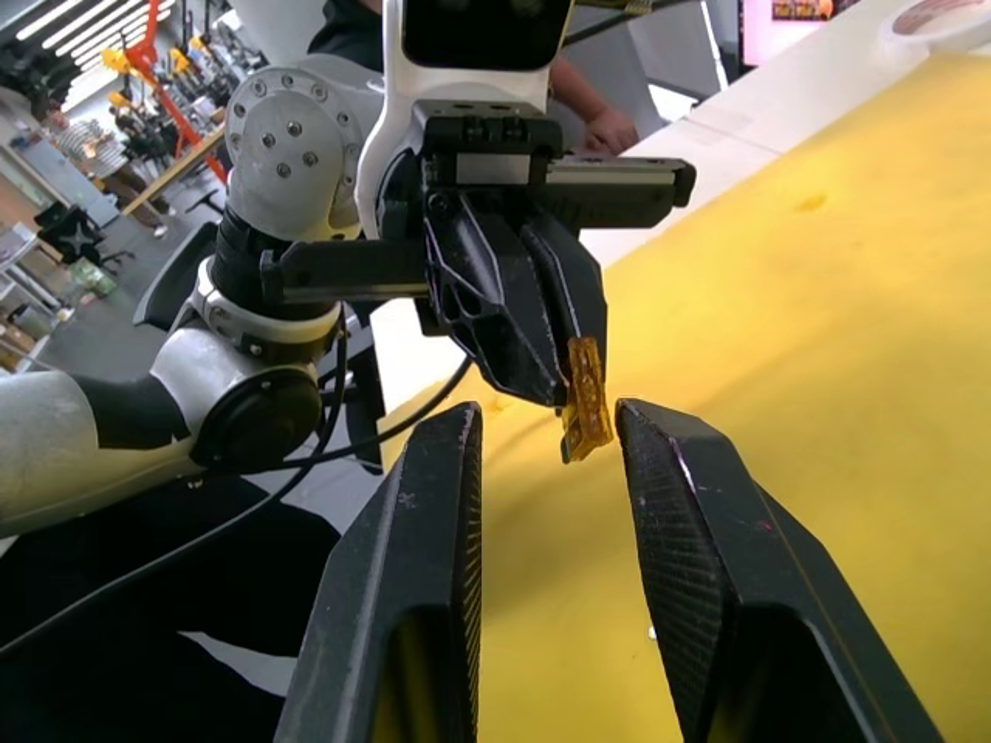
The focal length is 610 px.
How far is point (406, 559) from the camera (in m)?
0.06
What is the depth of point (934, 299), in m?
0.31
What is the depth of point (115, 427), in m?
0.26
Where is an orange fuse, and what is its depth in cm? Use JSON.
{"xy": [586, 397], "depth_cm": 10.5}
